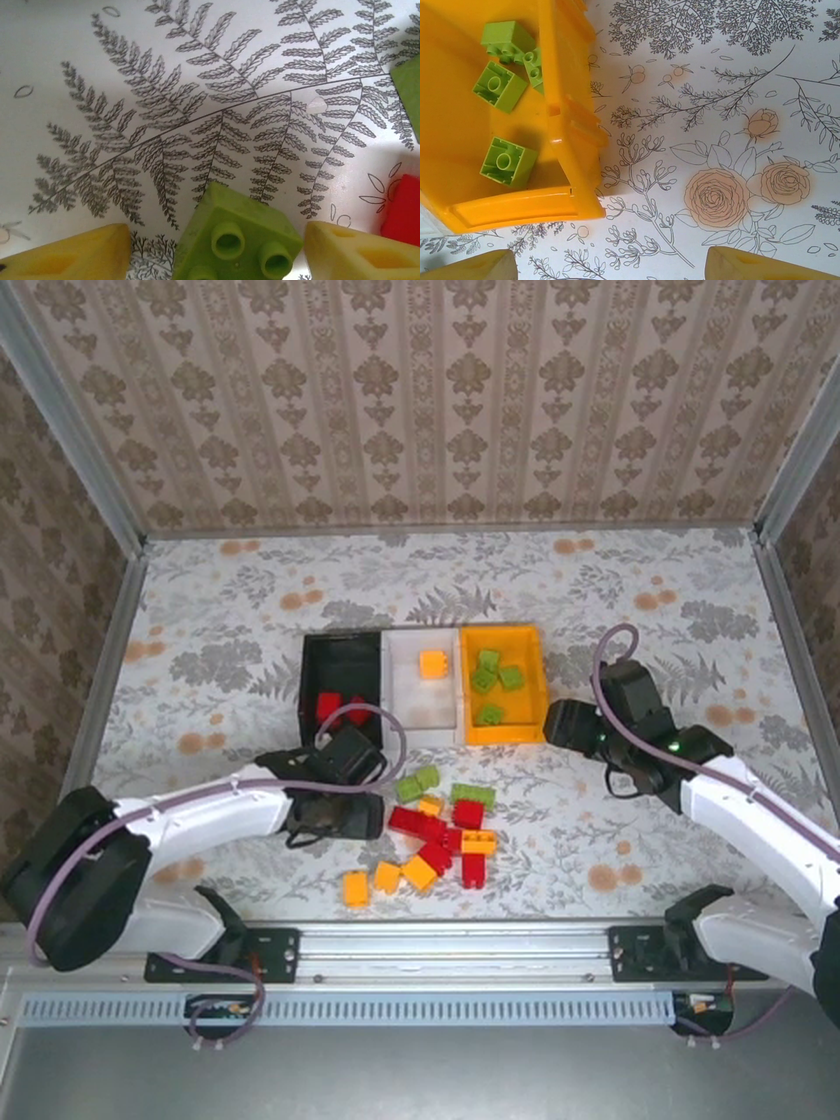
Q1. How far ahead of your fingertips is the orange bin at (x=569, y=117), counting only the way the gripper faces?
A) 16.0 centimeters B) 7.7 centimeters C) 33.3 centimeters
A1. B

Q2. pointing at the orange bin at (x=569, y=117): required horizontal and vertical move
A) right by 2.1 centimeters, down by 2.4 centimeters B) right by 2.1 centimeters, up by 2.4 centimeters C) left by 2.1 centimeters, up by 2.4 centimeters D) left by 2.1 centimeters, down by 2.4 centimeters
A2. C

